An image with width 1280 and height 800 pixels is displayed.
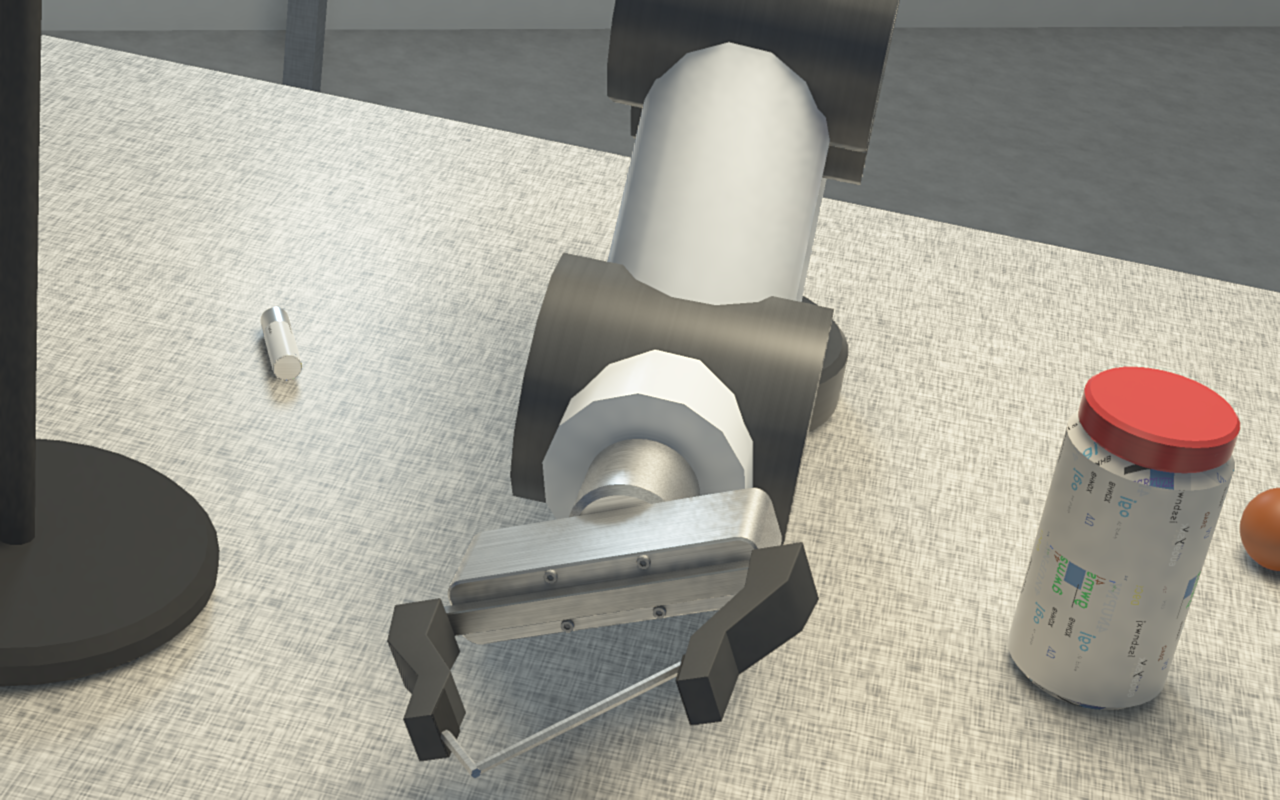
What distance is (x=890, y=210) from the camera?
3752 millimetres

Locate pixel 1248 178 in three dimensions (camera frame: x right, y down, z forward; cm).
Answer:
(116.4, -42.4, 413.7)

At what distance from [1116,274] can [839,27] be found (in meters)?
0.497

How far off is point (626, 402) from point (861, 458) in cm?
29.1

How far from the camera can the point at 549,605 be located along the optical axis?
750mm

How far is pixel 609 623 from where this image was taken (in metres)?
0.756

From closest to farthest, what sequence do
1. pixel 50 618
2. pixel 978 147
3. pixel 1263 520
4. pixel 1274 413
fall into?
pixel 50 618 → pixel 1263 520 → pixel 1274 413 → pixel 978 147

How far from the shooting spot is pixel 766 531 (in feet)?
2.452

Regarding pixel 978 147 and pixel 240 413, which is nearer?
pixel 240 413

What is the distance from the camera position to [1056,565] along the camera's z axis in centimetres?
88.9

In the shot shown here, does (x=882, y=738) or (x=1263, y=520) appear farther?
(x=1263, y=520)

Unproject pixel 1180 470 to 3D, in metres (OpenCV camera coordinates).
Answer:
(0.212, 0.028, 0.850)

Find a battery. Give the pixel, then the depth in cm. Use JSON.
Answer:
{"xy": [281, 343], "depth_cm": 105.5}

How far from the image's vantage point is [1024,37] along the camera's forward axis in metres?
4.685

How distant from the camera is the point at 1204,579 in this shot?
3.330ft

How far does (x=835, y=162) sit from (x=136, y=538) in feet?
1.182

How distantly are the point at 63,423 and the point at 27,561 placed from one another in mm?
140

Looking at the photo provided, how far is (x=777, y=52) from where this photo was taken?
34.18 inches
